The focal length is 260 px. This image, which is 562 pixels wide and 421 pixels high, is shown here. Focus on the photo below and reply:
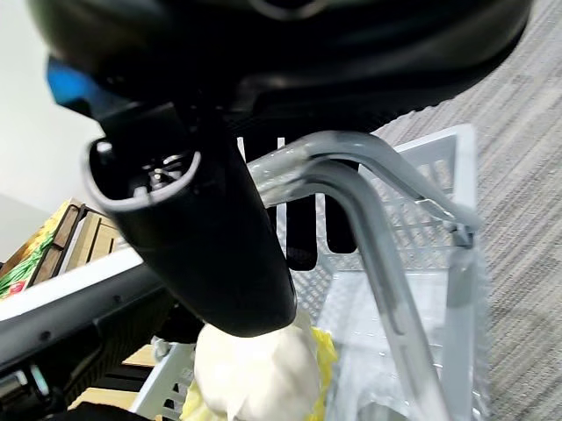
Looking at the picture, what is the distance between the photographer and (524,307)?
1.672 feet

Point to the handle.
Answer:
(386, 264)

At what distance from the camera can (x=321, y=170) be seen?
0.09 metres

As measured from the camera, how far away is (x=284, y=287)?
8.2 cm

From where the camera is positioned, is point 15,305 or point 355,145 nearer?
point 355,145

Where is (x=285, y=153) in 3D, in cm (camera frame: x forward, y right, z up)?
(9.1, 0.2, 2.3)

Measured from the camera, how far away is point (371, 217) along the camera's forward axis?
106 mm

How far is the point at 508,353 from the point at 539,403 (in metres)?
0.09

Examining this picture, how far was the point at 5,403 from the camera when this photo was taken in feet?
0.36

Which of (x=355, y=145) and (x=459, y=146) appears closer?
(x=355, y=145)

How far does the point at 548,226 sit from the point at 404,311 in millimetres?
638

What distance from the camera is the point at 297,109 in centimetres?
6.1

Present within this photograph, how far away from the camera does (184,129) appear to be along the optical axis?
0.06m

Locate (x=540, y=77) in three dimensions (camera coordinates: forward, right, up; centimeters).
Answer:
(68.5, 68.5, 37.2)

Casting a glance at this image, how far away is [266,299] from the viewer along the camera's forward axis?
79 millimetres

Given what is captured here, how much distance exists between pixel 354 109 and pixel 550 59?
3.341ft

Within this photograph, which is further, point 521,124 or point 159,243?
point 521,124

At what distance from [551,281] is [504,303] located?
8.9 centimetres
